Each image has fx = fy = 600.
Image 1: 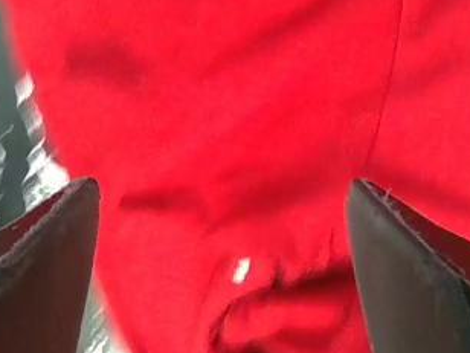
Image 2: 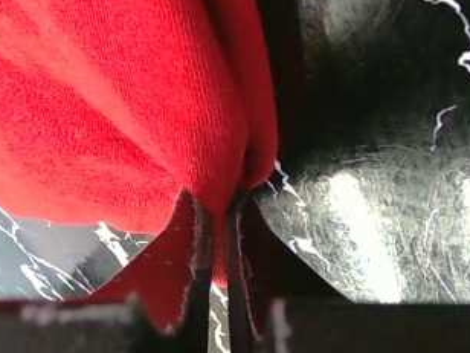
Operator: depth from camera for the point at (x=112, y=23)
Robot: 11.4 cm
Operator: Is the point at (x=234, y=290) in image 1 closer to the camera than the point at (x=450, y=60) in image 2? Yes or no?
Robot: no
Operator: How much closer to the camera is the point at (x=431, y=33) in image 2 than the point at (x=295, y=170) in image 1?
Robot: 17.7 cm
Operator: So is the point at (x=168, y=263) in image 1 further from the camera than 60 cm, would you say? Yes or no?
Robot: no
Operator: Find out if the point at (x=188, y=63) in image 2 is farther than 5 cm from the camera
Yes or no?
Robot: yes
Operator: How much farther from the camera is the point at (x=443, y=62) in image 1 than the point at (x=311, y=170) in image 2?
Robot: 10.4 cm
